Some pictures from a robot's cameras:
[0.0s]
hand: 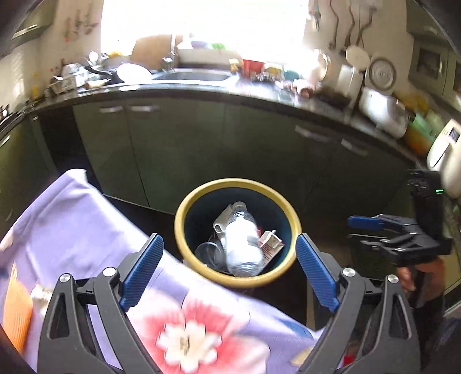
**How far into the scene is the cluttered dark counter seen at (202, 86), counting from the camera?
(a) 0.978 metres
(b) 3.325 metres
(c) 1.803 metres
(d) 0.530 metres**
d

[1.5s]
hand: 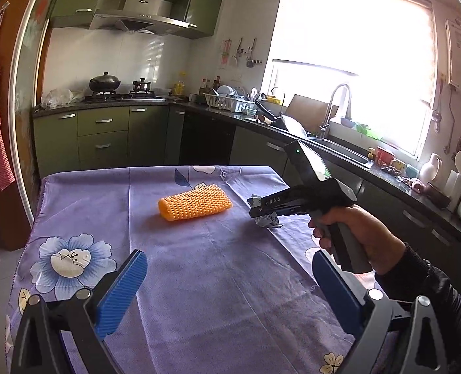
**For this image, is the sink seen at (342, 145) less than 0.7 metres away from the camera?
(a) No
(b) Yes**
a

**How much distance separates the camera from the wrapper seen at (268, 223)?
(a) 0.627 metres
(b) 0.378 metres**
b

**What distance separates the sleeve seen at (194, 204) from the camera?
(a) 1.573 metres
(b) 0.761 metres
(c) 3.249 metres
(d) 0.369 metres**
d

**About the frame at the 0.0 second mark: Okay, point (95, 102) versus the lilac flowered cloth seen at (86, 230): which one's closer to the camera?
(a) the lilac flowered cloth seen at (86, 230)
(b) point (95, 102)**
a

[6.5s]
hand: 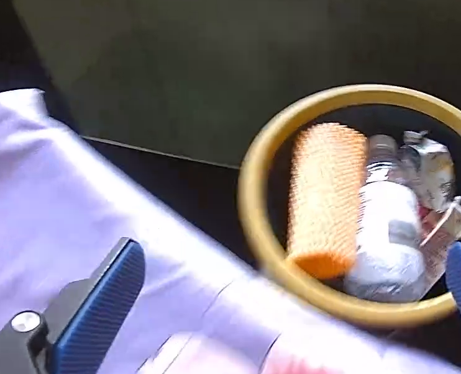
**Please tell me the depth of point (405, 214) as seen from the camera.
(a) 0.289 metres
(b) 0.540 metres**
a

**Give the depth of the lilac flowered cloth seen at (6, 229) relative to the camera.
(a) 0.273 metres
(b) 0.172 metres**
a

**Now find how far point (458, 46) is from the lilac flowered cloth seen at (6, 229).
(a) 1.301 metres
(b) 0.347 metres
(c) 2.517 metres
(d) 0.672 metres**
d

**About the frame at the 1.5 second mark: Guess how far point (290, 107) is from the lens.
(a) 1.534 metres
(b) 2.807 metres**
a

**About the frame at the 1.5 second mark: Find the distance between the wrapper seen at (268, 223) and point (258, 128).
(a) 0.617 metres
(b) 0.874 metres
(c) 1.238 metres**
b

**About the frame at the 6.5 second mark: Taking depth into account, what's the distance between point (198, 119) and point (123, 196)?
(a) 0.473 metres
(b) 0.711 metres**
b

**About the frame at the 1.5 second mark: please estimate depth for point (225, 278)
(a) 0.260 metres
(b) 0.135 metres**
a

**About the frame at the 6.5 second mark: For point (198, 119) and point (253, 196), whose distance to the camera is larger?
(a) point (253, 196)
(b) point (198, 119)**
b

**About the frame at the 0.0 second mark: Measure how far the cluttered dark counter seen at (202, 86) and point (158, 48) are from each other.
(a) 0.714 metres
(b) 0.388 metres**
a

